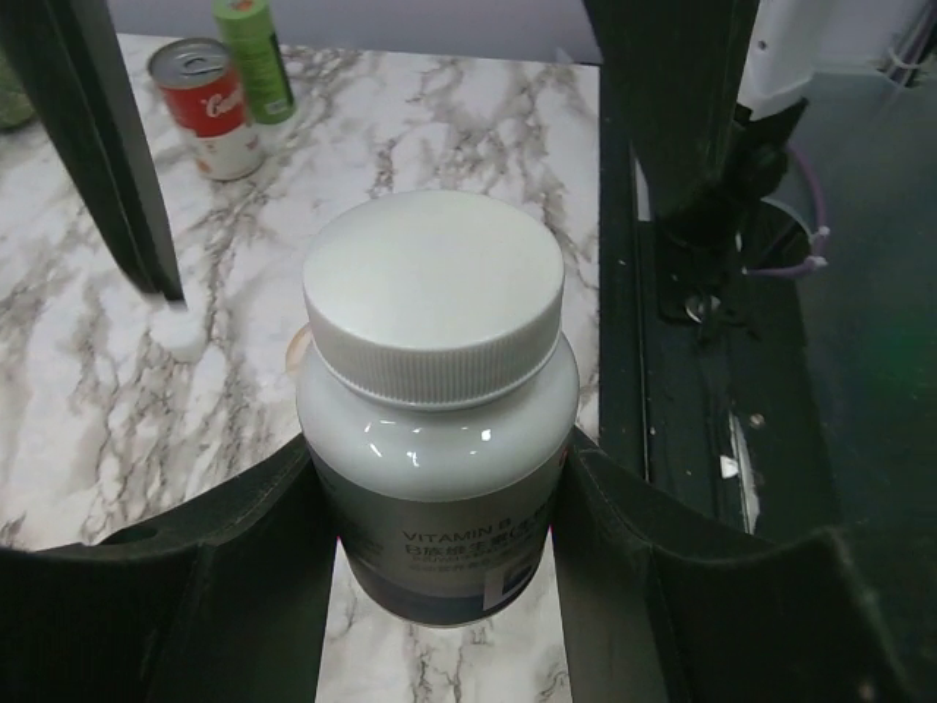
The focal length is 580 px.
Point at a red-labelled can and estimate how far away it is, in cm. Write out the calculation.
Location: (205, 106)
Opposite edges: (177, 124), (243, 91)
Size in pixels = sqrt((243 - 177)^2 + (124 - 91)^2) = 74 px
Actual size: about 6.2 cm
Distance = focal length * actual size / size in pixels = 580 * 6.2 / 74 = 48.6 cm
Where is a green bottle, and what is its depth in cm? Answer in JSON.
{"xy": [252, 59], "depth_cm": 52.4}
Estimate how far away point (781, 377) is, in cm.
42.8
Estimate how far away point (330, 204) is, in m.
0.524
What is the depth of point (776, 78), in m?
0.340
